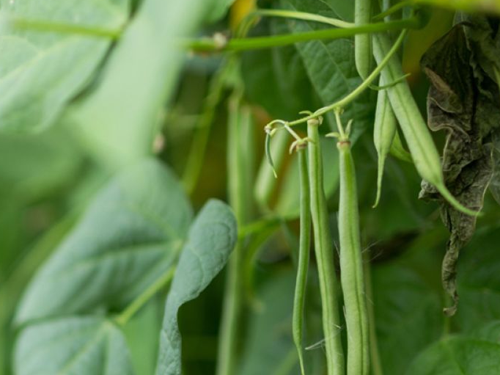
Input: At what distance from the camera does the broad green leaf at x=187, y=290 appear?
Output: Around 15.5 in.
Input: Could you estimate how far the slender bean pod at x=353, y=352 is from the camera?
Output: Estimated at 14.3 in.
